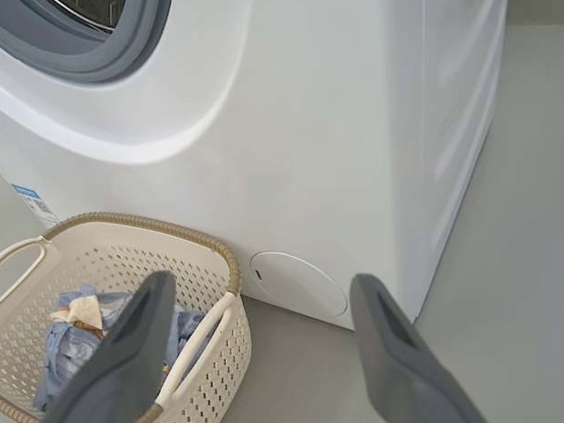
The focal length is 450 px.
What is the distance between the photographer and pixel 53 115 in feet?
1.519

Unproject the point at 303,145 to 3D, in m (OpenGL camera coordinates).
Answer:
(0.015, 0.045, -0.312)

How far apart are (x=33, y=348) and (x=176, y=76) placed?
0.364 metres

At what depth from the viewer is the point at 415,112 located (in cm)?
29.7

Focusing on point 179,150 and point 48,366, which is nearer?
point 179,150

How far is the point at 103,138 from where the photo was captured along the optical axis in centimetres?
45.4

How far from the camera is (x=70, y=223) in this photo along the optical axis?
1.716ft

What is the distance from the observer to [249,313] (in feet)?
1.754

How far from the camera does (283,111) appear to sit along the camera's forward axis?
0.984 ft

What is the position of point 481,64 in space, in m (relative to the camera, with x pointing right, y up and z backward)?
(0.209, 0.153, -0.485)

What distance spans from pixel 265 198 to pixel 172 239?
15.7 centimetres

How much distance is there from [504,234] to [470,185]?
0.092m

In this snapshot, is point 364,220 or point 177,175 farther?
point 177,175

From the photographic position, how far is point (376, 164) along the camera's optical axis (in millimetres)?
296

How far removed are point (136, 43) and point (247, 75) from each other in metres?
0.107

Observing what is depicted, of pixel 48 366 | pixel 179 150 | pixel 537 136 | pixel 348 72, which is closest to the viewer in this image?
pixel 348 72

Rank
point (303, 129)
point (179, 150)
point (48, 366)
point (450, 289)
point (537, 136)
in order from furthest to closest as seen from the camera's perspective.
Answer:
point (537, 136), point (450, 289), point (48, 366), point (179, 150), point (303, 129)

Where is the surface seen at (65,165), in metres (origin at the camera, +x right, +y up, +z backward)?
(-0.249, 0.052, -0.503)

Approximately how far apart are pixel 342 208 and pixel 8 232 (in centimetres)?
68.8

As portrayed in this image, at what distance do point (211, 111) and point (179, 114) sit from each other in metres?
0.047

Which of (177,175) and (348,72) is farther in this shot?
(177,175)

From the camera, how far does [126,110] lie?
0.406 metres

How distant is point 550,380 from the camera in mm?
416
